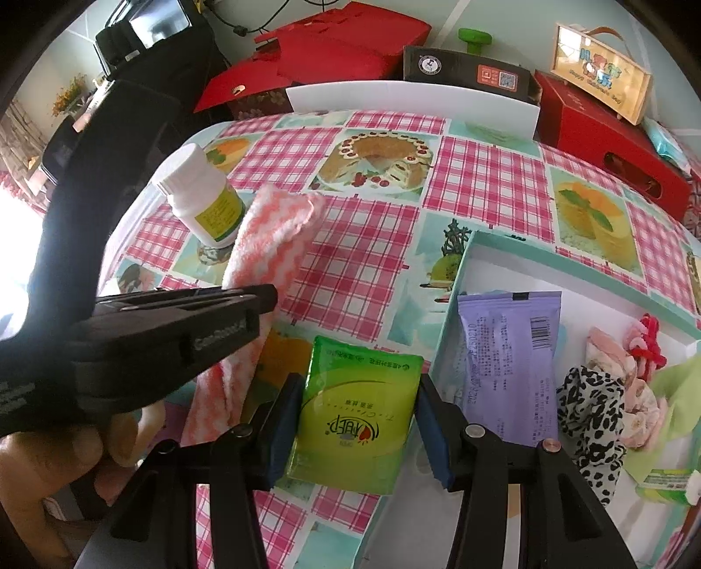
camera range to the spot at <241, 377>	6.1in.
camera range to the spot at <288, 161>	10.6in.
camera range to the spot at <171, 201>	6.7in.
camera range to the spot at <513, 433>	3.9in.
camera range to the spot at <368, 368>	4.0in.
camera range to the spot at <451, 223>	7.7in.
